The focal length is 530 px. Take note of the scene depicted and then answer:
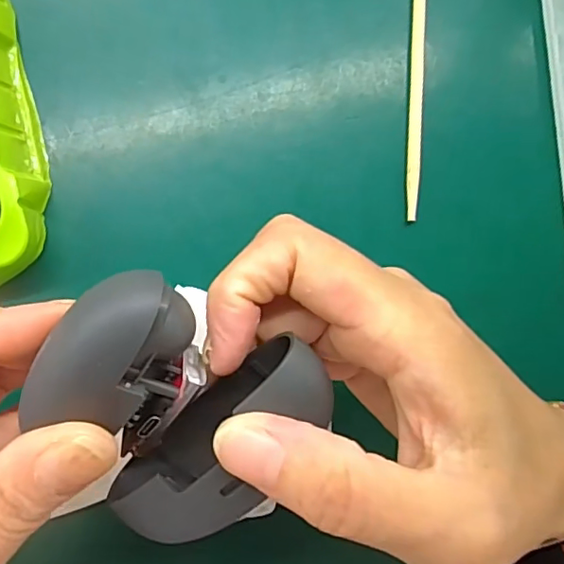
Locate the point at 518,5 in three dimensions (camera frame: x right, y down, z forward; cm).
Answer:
(11.0, -13.1, 25.4)

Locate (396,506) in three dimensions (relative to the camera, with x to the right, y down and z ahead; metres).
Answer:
(0.025, 0.049, 0.126)

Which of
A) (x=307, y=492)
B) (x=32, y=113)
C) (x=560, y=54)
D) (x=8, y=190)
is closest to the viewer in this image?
(x=307, y=492)

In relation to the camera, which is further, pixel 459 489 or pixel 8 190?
pixel 8 190

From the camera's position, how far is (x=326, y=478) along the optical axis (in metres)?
0.12

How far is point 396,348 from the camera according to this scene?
0.14 m

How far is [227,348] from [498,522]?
0.07m

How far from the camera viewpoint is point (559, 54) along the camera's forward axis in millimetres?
248

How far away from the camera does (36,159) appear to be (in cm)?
21.0

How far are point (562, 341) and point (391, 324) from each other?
0.528ft

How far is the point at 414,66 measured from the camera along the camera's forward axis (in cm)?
24.0

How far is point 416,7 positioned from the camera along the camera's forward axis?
0.24 meters

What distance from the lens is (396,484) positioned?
0.420ft

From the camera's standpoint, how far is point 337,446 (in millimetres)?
129

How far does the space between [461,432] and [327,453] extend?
0.04 metres

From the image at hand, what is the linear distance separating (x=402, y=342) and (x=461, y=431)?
2.6 cm

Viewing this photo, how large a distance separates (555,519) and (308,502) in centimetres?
7.7

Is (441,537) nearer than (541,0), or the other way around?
(441,537)

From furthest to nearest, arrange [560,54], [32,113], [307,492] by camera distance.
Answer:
1. [560,54]
2. [32,113]
3. [307,492]

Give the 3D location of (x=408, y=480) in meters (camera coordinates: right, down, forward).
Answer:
(0.028, 0.045, 0.130)

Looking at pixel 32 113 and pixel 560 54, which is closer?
pixel 32 113

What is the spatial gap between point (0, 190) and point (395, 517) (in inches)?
6.49

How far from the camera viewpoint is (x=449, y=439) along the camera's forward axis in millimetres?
141
